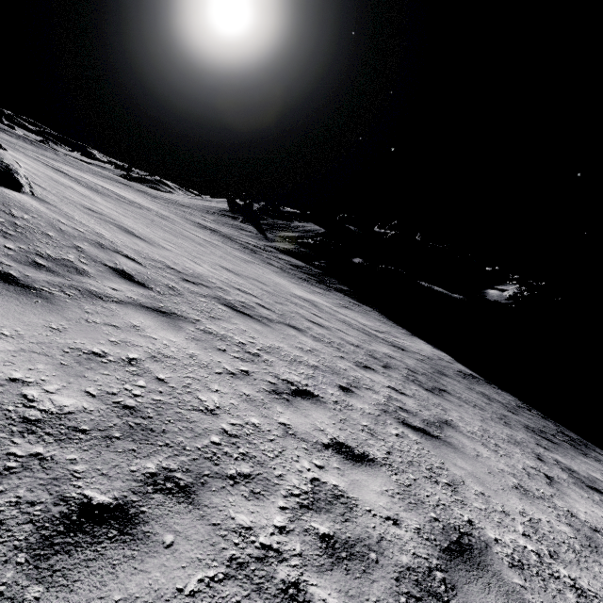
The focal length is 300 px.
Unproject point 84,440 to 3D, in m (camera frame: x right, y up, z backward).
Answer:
(-1.22, -0.78, -1.69)

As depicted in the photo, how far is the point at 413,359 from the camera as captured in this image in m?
13.9

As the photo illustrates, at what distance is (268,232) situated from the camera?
40812 mm

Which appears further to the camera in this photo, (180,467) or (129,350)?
(129,350)

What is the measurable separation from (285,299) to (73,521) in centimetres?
1110

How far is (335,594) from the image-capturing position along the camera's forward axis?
1.60m

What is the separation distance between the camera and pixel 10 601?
1.01 meters

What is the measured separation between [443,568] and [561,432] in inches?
650

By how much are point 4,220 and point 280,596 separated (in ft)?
16.7

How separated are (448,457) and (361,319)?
47.6 feet

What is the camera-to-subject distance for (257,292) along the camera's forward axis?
34.3 feet

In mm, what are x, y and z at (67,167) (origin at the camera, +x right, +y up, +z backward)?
(-21974, 12601, -28297)

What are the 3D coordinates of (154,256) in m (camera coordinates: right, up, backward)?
(-3.51, 1.07, -7.21)

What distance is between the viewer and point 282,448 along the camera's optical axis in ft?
8.48

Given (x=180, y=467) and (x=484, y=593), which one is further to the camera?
(x=484, y=593)

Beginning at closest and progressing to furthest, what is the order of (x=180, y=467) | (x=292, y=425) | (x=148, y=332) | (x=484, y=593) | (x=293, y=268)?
(x=180, y=467) → (x=484, y=593) → (x=292, y=425) → (x=148, y=332) → (x=293, y=268)

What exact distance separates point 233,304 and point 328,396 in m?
3.46

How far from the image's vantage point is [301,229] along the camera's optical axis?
4550cm

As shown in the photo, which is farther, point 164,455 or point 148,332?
point 148,332

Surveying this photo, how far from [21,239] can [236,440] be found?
149 inches

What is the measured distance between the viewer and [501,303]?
29.2 m

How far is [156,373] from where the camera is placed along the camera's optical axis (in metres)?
2.65

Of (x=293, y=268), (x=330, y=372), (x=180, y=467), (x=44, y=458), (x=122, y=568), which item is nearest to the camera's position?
(x=122, y=568)
